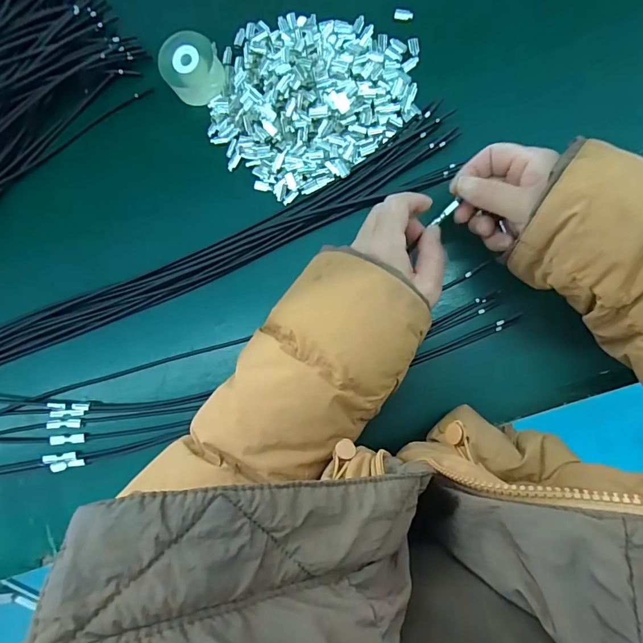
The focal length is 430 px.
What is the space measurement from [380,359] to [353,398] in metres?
0.032

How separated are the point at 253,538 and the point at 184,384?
28.8cm

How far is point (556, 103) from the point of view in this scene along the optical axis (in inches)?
16.99

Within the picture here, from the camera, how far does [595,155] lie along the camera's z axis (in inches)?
10.67

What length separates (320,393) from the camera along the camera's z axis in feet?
0.920

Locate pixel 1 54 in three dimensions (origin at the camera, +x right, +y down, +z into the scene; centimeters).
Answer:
(-30.4, -25.4, 40.5)

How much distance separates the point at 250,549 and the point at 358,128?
14.28 inches

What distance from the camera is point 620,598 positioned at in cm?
14.9

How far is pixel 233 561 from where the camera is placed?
13.5cm

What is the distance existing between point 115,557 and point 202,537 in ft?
0.080

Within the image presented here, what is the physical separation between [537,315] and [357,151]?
22.1 centimetres

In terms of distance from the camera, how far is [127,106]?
17.12 inches

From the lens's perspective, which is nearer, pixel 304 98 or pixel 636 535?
pixel 636 535

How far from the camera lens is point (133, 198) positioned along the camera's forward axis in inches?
18.17

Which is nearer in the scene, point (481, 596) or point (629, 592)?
point (629, 592)

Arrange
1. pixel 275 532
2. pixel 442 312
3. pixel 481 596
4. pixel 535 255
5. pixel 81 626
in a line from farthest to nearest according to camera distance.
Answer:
pixel 442 312
pixel 535 255
pixel 481 596
pixel 275 532
pixel 81 626

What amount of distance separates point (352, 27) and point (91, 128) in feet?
0.929

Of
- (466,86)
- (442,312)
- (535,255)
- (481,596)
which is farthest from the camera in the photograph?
(466,86)

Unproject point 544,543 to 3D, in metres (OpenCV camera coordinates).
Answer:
(0.089, 0.088, 0.169)

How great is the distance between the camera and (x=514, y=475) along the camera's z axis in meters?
0.313

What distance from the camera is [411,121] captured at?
39.8 centimetres

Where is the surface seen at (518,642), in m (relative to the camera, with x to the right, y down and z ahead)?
(0.075, 0.122, 0.162)

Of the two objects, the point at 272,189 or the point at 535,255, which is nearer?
the point at 535,255
